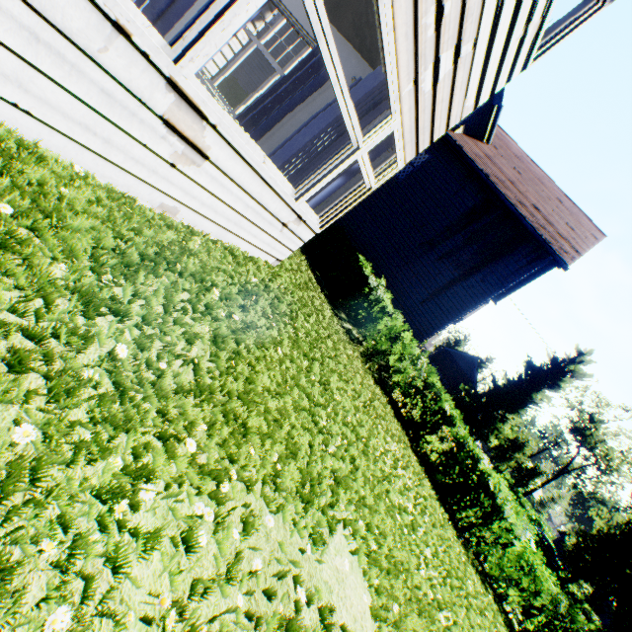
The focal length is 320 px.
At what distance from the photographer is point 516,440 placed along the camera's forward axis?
3206 centimetres

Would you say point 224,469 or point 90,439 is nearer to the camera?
point 90,439

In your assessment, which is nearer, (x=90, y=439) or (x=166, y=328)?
(x=90, y=439)

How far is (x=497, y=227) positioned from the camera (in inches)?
481

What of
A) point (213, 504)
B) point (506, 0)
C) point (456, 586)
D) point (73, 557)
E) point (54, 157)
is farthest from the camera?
point (456, 586)

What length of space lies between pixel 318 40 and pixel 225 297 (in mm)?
2256

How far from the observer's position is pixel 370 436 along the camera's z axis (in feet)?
16.7

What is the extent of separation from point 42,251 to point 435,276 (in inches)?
507

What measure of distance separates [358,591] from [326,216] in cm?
447

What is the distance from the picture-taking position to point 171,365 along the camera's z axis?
79.9 inches

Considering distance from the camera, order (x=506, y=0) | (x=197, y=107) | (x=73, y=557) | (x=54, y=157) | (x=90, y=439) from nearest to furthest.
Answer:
(x=73, y=557) → (x=90, y=439) → (x=54, y=157) → (x=197, y=107) → (x=506, y=0)

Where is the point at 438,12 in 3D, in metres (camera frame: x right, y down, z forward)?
(1.07, -2.63, 2.74)

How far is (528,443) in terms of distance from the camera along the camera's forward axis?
32125mm

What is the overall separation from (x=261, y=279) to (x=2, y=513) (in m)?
3.56

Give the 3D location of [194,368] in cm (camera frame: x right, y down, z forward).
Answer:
(-87, 38, 225)

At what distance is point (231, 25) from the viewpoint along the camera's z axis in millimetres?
1979

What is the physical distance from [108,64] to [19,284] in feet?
4.57

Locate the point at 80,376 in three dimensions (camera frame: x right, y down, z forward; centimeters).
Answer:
(-107, 28, 144)

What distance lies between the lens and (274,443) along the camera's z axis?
2.70 m

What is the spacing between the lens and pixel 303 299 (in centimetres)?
572

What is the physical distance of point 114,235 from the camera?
7.03 feet

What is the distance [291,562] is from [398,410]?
754 cm

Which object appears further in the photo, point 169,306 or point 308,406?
point 308,406
